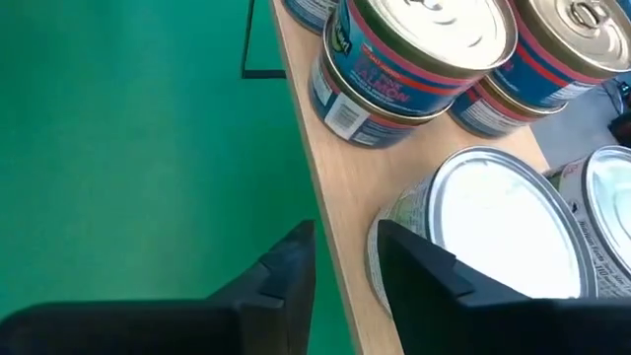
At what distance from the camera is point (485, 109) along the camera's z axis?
0.689 feet

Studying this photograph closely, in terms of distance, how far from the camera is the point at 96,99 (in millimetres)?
303

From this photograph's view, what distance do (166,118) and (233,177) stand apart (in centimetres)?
8.9

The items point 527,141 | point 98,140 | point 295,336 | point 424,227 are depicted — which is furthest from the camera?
point 98,140

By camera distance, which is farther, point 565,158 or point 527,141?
point 565,158

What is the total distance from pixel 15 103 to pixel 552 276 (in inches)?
16.11

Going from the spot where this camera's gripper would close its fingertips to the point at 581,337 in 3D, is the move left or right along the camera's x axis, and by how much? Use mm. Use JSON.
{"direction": "right", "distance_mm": 19}

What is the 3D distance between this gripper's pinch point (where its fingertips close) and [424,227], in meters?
0.03

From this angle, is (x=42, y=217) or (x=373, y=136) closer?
(x=373, y=136)

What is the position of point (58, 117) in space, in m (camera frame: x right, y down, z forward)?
(-0.240, -0.055, 0.286)

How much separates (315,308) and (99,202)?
214 mm

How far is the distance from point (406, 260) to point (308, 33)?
0.19 meters

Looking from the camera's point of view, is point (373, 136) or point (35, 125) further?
point (35, 125)

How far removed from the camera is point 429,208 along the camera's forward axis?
0.405ft

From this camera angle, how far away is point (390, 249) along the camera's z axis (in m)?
0.09

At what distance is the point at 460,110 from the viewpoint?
22.3 centimetres

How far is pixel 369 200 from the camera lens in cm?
18.8

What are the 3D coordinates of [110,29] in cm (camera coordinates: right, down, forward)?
(-22.5, -15.9, 33.4)

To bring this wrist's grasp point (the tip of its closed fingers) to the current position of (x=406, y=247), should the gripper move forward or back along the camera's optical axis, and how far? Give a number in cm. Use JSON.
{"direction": "back", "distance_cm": 2.7}

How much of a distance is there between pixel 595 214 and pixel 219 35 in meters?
0.39

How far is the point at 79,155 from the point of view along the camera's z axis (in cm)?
28.0

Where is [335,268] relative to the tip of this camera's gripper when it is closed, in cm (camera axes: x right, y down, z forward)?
(-0.4, 3.1, 6.7)

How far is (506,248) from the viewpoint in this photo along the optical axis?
0.13 m

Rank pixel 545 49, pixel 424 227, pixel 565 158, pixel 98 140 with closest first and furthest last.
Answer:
pixel 424 227, pixel 545 49, pixel 98 140, pixel 565 158

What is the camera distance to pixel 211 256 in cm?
28.7

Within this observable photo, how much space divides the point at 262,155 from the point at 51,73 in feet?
0.69

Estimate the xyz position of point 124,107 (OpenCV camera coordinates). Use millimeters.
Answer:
(-194, -69, 309)
